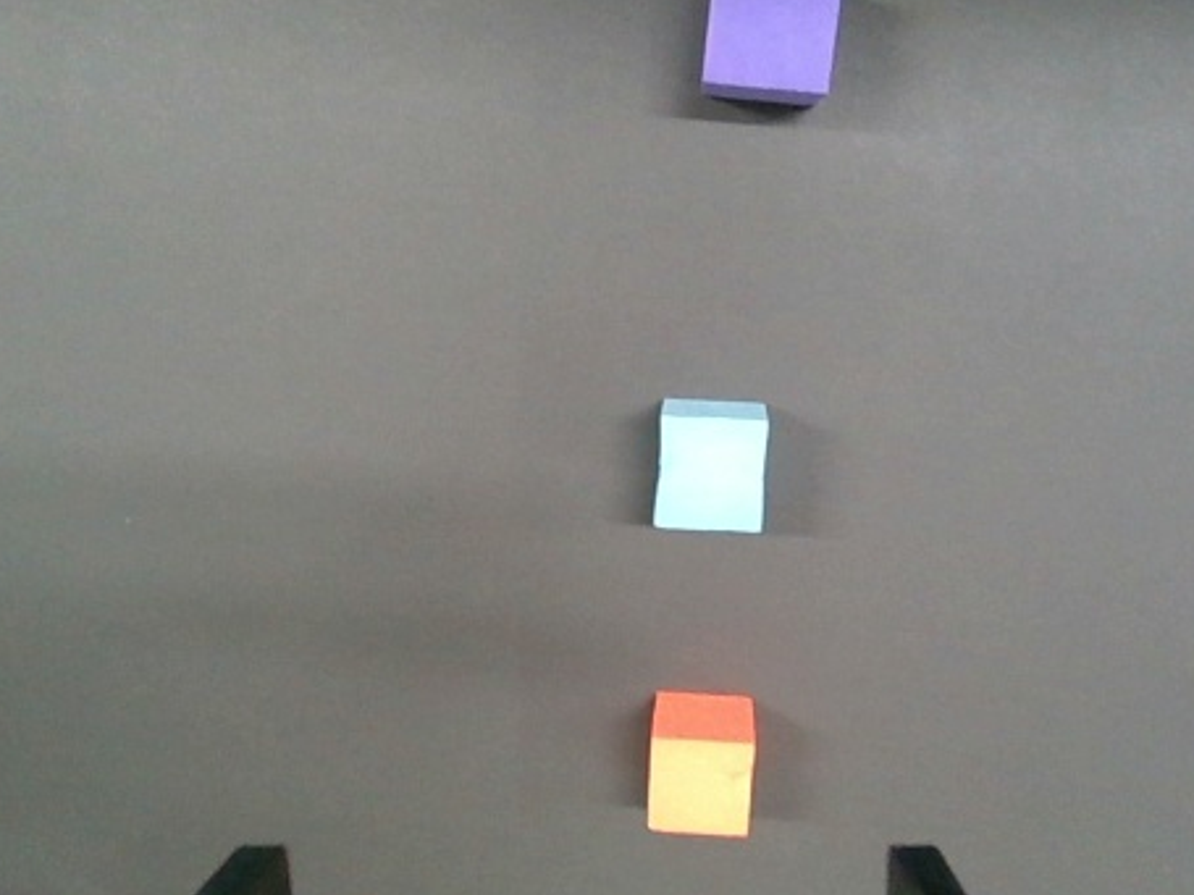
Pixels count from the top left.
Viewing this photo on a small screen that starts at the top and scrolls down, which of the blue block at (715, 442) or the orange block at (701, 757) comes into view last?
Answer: the orange block
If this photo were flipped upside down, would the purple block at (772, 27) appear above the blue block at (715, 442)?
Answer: no
